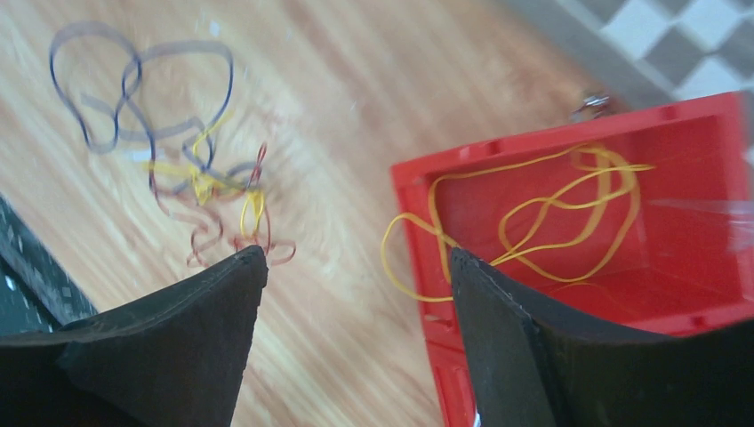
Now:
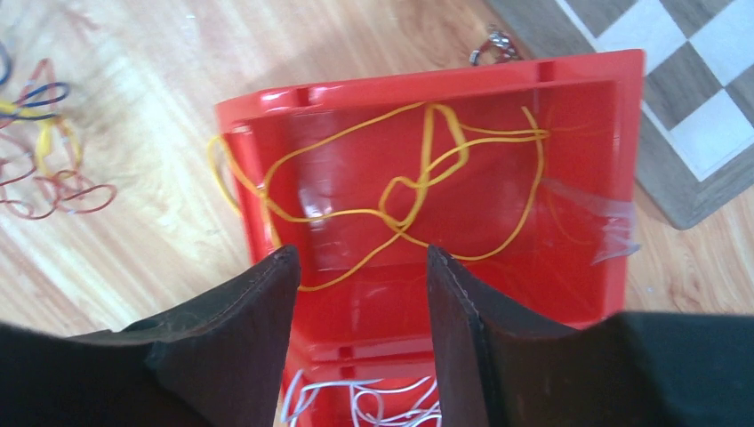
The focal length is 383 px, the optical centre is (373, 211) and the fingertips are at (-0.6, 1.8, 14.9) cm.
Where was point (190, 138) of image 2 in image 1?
[350, 198]
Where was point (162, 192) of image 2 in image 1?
[324, 245]
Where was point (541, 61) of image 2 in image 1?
[659, 107]
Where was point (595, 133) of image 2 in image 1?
[702, 157]
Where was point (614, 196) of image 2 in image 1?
[735, 197]
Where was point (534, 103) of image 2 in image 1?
[630, 145]
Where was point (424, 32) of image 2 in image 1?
[533, 101]
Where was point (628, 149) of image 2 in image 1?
[737, 161]
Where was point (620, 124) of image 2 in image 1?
[726, 146]
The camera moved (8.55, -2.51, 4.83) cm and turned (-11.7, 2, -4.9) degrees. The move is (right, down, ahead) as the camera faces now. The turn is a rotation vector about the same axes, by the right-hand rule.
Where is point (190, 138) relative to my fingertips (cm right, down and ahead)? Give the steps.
In image 1: (350, 198)
Lens distortion: small
With the camera's turn undone = (350, 198) rotated by (11.7, -2, 4.9) degrees = (340, 115)
Parallax in x = 340 − 190 = 150 px
Pixels from centre = 340 − 373 = -33 px
Depth = (focal length × move right − pixels from centre × move ahead) ÷ parallax = (383 × 8.55 − (-33) × 4.83) ÷ 150 = (3274.65 − (-159.39)) ÷ 150 = 3434.04 ÷ 150 = 22.9 cm
Right of the camera = (x − centre x) × depth ÷ focal length = (190 − 373) × 22.9 ÷ 383 = -10.9 cm
Down from the camera = (y − centre y) × depth ÷ focal length = (138 − 211) × 22.9 ÷ 383 = -4.4 cm
Offset = (right, down, depth) − fingertips = (-10.9, -4.4, 22.9) − (-0.6, 1.8, 14.9) = (-10.3, -6.2, 8.0) cm
If I closed now, would that point be between the fingertips? no
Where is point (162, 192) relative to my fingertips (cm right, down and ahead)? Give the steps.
In image 1: (324, 245)
Lens distortion: small
With the camera's turn undone = (324, 245) rotated by (11.7, -2, 4.9) degrees = (311, 162)
Parallax in x = 311 − 162 = 149 px
Pixels from centre = 311 − 373 = -62 px
Depth = (focal length × move right − pixels from centre × move ahead) ÷ parallax = (383 × 8.55 − (-62) × 4.83) ÷ 149 = (3274.65 − (-299.46)) ÷ 149 = 3574.11 ÷ 149 = 24.0 cm
Right of the camera = (x − centre x) × depth ÷ focal length = (162 − 373) × 24.0 ÷ 383 = -13.2 cm
Down from the camera = (y − centre y) × depth ÷ focal length = (192 − 211) × 24.0 ÷ 383 = -1.2 cm
Offset = (right, down, depth) − fingertips = (-13.2, -1.2, 24.0) − (-0.6, 1.8, 14.9) = (-12.6, -3.0, 9.1) cm
If I closed now, would that point be between the fingertips? no
